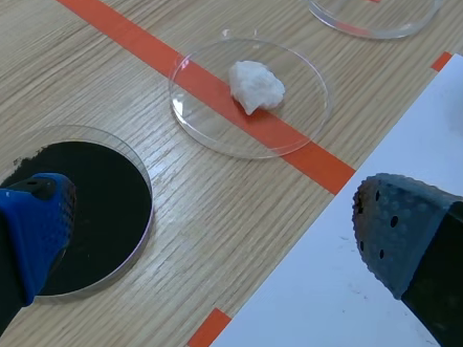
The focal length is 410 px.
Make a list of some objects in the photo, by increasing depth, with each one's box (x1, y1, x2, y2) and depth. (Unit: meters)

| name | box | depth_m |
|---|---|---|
| white rock | [228, 61, 286, 115] | 0.218 |
| petri dish | [169, 36, 332, 159] | 0.230 |

